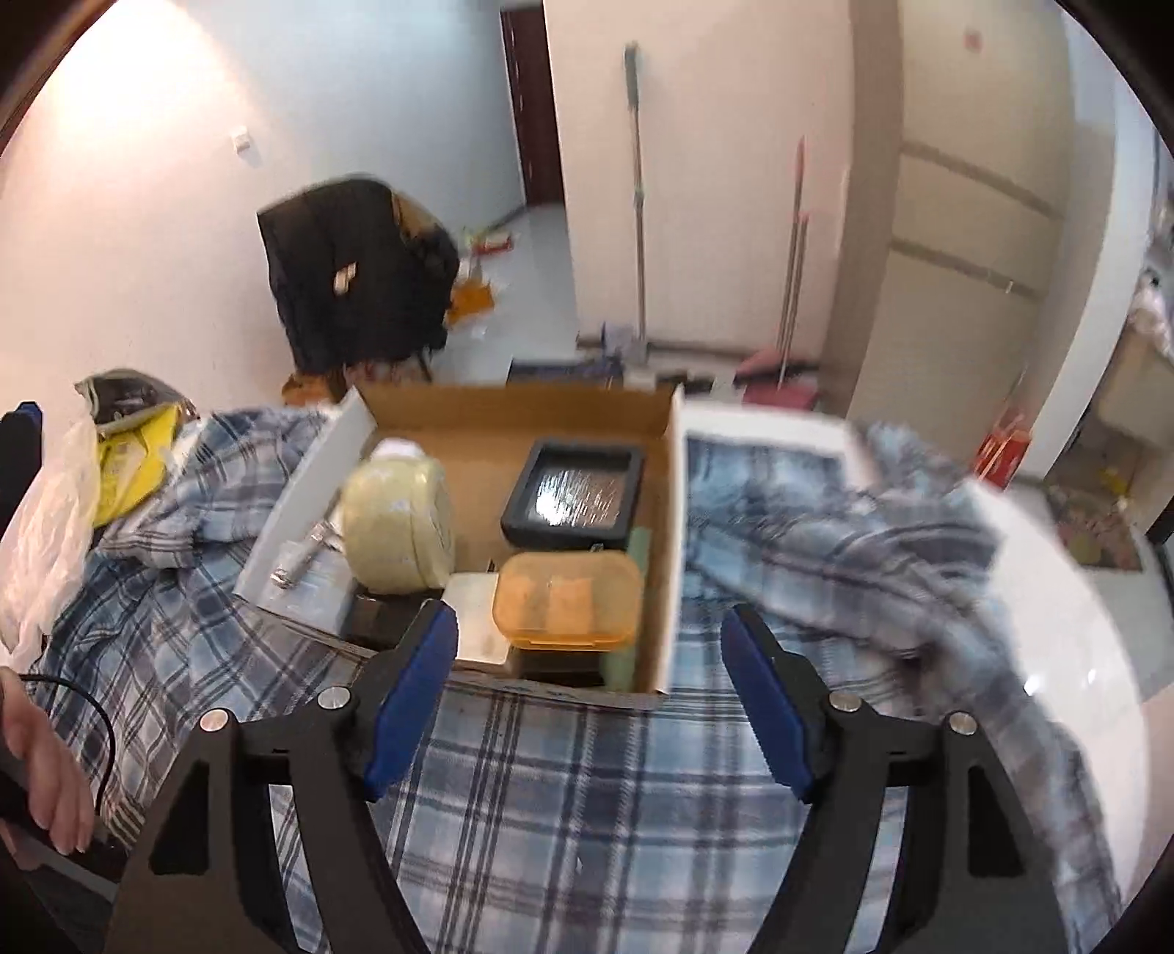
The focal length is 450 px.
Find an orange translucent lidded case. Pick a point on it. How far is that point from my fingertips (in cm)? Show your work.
Where the fingertips would meet: at (588, 614), depth ≈ 12.9 cm
Orange translucent lidded case: at (564, 599), depth ≈ 18.2 cm
Forward = object depth - fingertip depth = 18.2 - 12.9 = 5.3 cm
Right of the fingertips ≈ -0.9 cm
Down from the fingertips ≈ 0.9 cm
Total distance = √(forward² + right² + down²) = √(5.3² + (-0.9)² + 0.9²) = 5.5 cm
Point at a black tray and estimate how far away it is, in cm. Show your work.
Location: (576, 492)
Opposite edges: (510, 493), (638, 502)
Apparent size = √((638 - 510)² + (502 - 493)²) = 128 px
Actual size ≈ 7.2 cm
Depth = focal length × actual size / apparent size = 450 × 7.2 / 128 = 25.3 cm
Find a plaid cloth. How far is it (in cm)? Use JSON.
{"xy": [549, 806], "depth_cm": 16.4}
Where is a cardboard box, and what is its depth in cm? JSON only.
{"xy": [514, 418], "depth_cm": 30.9}
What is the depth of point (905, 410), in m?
1.047
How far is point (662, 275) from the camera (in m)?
1.434
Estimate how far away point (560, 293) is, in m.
2.183
